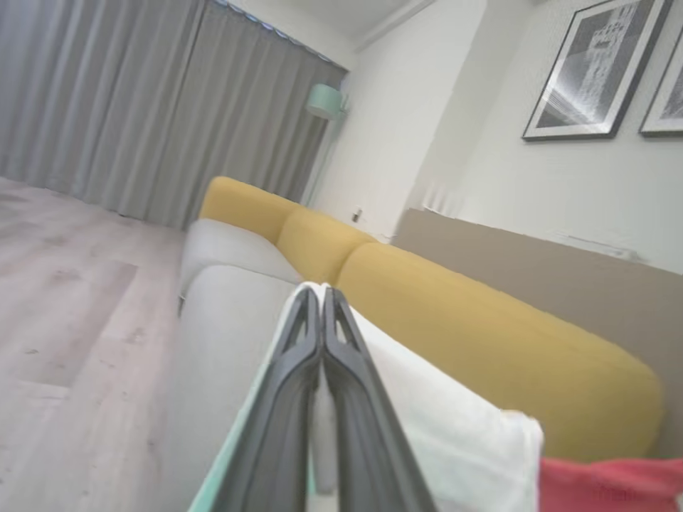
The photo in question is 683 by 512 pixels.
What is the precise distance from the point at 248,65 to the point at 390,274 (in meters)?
2.876

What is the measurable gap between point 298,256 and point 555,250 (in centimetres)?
140.7

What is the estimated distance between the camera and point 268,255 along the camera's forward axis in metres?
1.964

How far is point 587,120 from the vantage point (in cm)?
149.1

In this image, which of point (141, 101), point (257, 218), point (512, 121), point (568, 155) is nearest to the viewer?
point (568, 155)

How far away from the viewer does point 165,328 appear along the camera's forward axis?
1435mm

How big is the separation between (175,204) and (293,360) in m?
3.604

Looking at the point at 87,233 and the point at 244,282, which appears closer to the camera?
the point at 244,282

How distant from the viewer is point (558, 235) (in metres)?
1.437

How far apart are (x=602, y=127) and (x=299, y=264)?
5.106ft

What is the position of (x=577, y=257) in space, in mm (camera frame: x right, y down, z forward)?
(698, 6, 1063)

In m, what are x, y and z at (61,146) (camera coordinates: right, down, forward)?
(-2.406, -0.947, 2.812)

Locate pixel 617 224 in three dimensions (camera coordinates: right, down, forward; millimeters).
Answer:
(974, -112, 1272)

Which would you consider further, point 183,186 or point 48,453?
point 183,186

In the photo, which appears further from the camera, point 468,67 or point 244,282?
point 468,67

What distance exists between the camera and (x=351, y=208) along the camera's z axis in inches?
99.22

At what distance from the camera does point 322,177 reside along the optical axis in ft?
10.826

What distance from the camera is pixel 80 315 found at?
1.255 m

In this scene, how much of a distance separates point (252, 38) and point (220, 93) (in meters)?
0.580

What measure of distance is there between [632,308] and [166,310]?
1.723 m

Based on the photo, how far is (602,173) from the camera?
1376 millimetres

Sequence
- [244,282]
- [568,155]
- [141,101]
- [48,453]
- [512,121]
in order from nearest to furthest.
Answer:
[48,453] < [244,282] < [568,155] < [512,121] < [141,101]

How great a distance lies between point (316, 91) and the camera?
10.158 feet
